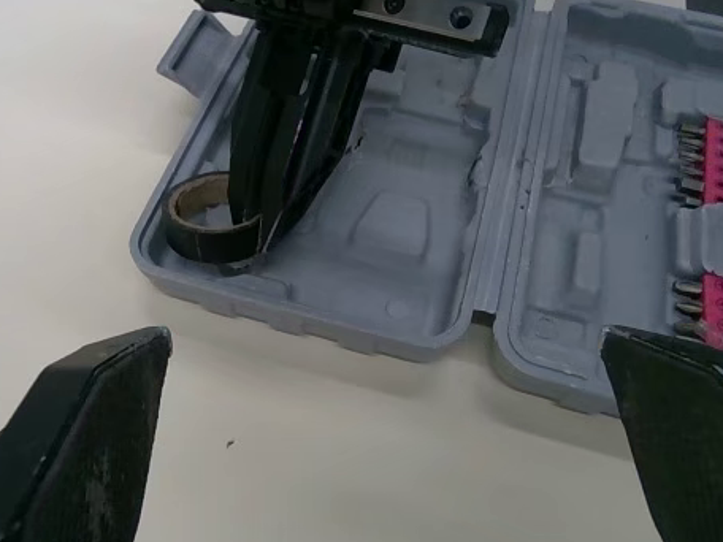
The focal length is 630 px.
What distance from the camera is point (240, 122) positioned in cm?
19.7

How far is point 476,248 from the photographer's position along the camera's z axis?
219 millimetres

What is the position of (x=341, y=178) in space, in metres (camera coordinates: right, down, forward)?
(-0.008, -0.036, 0.244)

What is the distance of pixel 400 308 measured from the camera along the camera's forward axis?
213 mm

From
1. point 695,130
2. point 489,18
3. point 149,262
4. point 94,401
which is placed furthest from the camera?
point 695,130

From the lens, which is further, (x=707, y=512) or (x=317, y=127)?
(x=317, y=127)

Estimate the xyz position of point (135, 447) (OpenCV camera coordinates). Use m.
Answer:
(-0.030, 0.024, 0.082)

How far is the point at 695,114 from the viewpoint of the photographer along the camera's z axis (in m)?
0.263

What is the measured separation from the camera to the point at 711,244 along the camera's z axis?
225mm

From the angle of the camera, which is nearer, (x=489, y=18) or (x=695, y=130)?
(x=489, y=18)

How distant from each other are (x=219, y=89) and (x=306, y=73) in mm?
77

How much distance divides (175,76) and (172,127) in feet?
0.072

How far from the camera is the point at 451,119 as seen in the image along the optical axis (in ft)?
0.859

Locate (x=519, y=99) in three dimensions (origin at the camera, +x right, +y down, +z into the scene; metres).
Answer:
(0.064, -0.070, 0.259)

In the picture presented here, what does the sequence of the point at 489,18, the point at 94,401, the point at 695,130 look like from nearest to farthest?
the point at 94,401, the point at 489,18, the point at 695,130

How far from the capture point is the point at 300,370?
0.205m

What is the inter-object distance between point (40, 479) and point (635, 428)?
0.258 feet

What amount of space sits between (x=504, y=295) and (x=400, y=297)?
0.035 meters

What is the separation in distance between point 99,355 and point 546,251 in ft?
0.590

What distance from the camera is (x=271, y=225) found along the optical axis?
0.201 metres

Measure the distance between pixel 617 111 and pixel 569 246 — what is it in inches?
2.81

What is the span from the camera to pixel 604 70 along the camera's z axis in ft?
0.893
